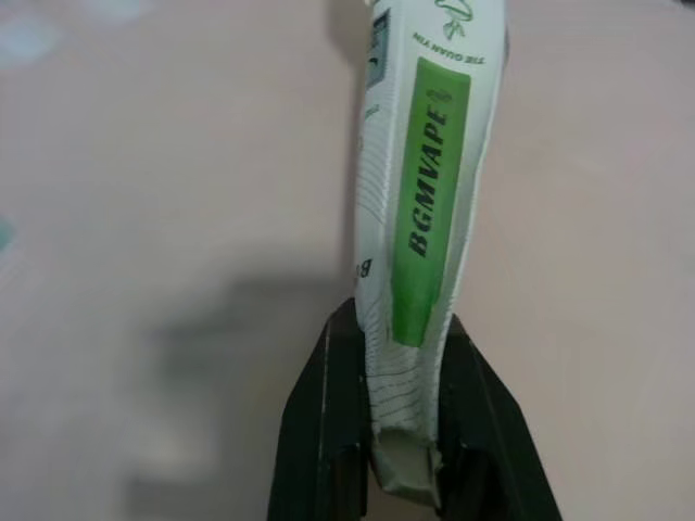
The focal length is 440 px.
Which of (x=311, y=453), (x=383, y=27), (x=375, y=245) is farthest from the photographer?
(x=383, y=27)

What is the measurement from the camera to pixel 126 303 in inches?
4.12

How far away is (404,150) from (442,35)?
0.115 feet

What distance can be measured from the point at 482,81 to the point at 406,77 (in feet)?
0.06

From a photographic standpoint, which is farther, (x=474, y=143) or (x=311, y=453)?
(x=474, y=143)

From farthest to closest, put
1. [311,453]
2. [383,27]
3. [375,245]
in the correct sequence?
[383,27] > [375,245] > [311,453]

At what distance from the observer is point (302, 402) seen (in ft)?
0.23

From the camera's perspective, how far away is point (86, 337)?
102mm

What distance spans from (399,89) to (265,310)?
6.1cm

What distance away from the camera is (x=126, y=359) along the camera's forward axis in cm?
10.0

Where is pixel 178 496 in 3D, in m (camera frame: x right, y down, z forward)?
(-0.034, 0.048, 0.090)

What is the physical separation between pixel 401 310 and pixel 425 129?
44 millimetres

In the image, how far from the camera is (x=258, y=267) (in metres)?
0.11

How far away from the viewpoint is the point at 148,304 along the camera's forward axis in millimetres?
104

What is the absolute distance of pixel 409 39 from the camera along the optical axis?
0.11 meters

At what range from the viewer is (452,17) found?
112 mm

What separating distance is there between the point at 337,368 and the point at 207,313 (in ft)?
0.14

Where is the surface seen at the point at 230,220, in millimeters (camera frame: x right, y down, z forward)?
(-30, -10, 112)

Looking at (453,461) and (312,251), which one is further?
(312,251)

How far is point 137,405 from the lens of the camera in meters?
0.10

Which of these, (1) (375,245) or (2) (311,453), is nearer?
(2) (311,453)

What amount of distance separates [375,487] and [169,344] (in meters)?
0.06

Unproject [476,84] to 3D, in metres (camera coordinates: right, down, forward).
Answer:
(0.031, -0.043, 0.107)
